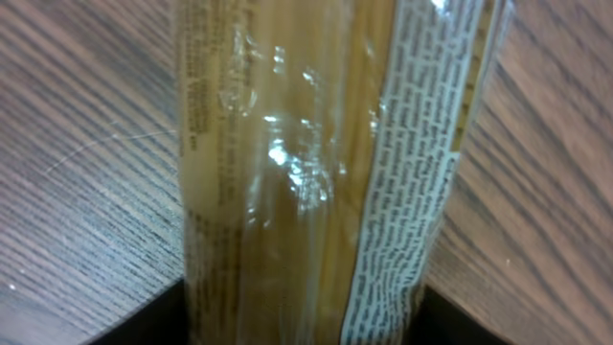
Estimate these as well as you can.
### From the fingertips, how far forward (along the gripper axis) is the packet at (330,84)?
Roughly 0.6 inches ahead of the tips.

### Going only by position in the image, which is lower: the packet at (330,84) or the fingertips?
In the image, the fingertips appear lower than the packet at (330,84).

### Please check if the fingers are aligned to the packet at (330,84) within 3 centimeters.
No

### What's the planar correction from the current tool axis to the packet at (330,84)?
It's 0.3 inches to the right and 2.3 inches up in the gripper's frame.

